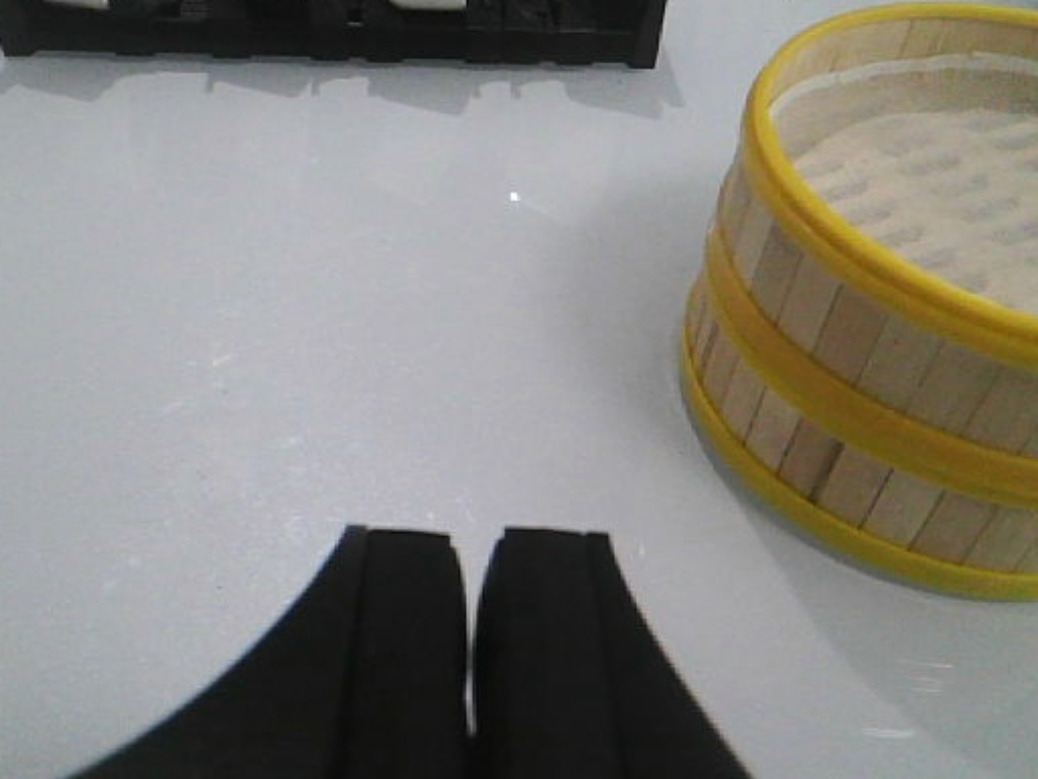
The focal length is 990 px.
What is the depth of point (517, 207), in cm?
52.8
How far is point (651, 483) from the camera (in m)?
0.404
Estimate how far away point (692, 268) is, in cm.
50.0
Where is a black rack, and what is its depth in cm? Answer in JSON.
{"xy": [538, 9], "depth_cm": 63.3}
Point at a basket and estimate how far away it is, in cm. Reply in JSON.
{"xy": [903, 323], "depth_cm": 31.2}
